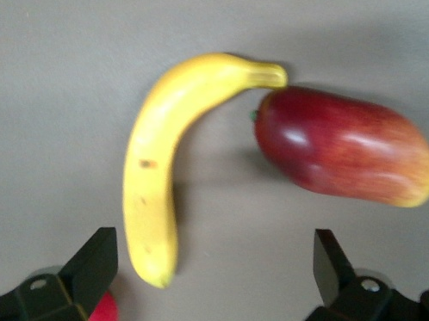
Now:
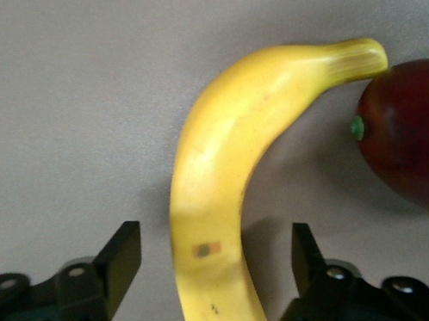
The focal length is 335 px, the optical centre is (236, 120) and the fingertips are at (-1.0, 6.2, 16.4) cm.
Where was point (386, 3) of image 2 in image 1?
[301, 45]
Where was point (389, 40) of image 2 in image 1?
[297, 68]
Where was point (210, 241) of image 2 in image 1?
[151, 160]
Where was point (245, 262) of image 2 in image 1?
[170, 181]
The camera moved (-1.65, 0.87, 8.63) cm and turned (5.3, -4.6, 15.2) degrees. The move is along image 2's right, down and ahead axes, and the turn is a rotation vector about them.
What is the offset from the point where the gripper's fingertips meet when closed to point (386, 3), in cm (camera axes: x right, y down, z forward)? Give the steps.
In image 1: (301, 45)
Lens distortion: small
Corrected for the turn = (301, 45) rotated by (-5.3, 4.6, -15.2) degrees = (310, 58)
Shift in x = 310 − 386 = -76 px
Pixels from centre = 310 − 236 = 74 px
Depth = (focal length × move right − pixels from centre × move ahead) ÷ shift = (335 × (-1.65) − 74 × 8.63) ÷ (-76) = (-552.75 − 638.62) ÷ (-76) = -1191.37 ÷ (-76) = 15.7 cm
Right of the camera = (x − centre x) × depth ÷ focal length = (386 − 236) × 15.7 ÷ 335 = 7.0 cm
Down from the camera = (y − centre y) × depth ÷ focal length = (3 − 120) × 15.7 ÷ 335 = -5.5 cm
Offset = (right, down, depth) − fingertips = (7.0, -5.5, 15.7) − (-1.0, 6.2, 16.4) = (8.0, -11.7, -0.7) cm
If I closed now, would that point be between the fingertips? no
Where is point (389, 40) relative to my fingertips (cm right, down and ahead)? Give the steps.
In image 1: (297, 68)
Lens distortion: small
Corrected for the turn = (297, 68) rotated by (-5.3, 4.6, -15.2) degrees = (312, 81)
Shift in x = 312 − 389 = -77 px
Pixels from centre = 312 − 236 = 76 px
Depth = (focal length × move right − pixels from centre × move ahead) ÷ shift = (335 × (-1.65) − 76 × 8.63) ÷ (-77) = (-552.75 − 655.88) ÷ (-77) = -1208.63 ÷ (-77) = 15.7 cm
Right of the camera = (x − centre x) × depth ÷ focal length = (389 − 236) × 15.7 ÷ 335 = 7.2 cm
Down from the camera = (y − centre y) × depth ÷ focal length = (40 − 120) × 15.7 ÷ 335 = -3.7 cm
Offset = (right, down, depth) − fingertips = (7.2, -3.7, 15.7) − (-1.0, 6.2, 16.4) = (8.2, -9.9, -0.7) cm
If I closed now, would that point be between the fingertips? no
